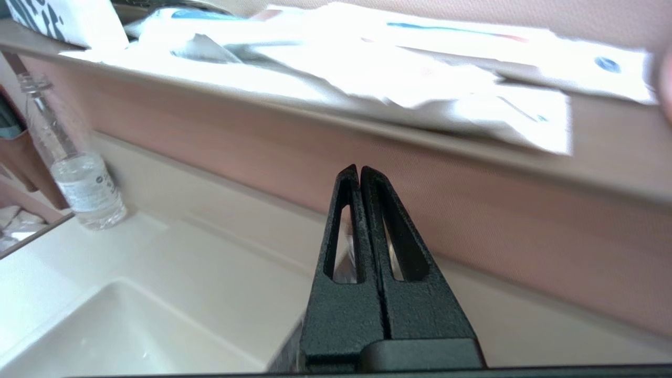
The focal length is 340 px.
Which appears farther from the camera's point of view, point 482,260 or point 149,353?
point 149,353

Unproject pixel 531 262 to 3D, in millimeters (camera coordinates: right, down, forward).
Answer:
(143, 53, 248)

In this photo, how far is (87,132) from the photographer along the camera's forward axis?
50.1cm

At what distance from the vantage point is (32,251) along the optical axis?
1.678ft

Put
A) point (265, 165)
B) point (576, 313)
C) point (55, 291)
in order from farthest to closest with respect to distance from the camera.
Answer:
point (55, 291), point (265, 165), point (576, 313)

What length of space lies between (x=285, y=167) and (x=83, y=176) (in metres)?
0.376

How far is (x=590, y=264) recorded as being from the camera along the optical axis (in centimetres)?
22.6

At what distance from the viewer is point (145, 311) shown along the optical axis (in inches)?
15.06

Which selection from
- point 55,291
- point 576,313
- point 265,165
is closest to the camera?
point 576,313

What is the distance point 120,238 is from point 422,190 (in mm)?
494

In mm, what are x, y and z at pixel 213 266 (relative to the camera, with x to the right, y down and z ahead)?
(-147, 90, 400)

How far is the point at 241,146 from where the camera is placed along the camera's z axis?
34.3 cm

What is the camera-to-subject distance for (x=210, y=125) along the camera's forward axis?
352mm

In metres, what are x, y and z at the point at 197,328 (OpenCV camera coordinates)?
(-0.143, 0.141, 0.342)

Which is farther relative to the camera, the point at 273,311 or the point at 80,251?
the point at 80,251

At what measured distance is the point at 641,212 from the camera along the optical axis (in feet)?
0.627

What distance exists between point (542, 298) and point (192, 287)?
34.3 cm

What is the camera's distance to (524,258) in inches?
9.83

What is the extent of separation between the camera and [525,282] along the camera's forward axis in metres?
0.259

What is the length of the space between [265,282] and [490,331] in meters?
0.231

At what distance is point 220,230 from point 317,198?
0.176 meters

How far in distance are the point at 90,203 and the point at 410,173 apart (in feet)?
1.708

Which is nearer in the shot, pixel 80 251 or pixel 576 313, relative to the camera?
pixel 576 313
